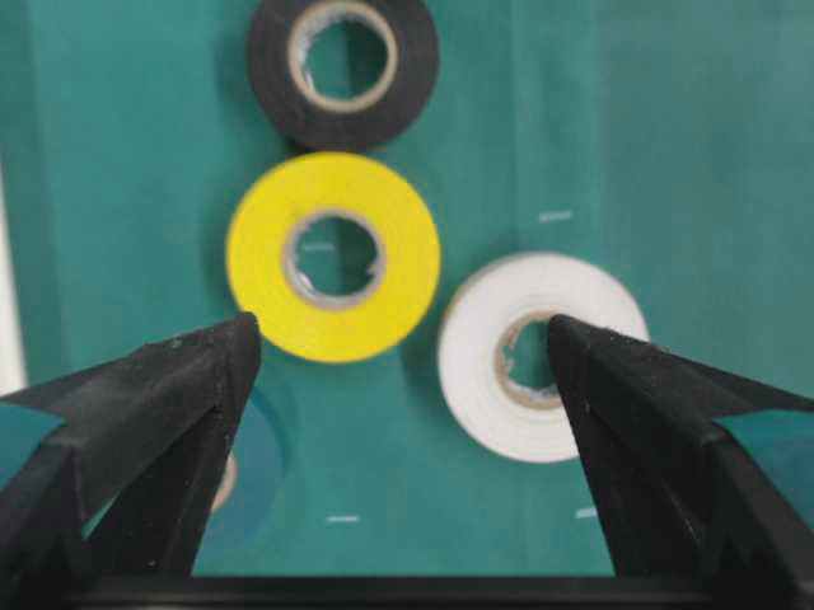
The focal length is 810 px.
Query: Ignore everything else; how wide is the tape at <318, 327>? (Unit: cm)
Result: 7.6 cm.
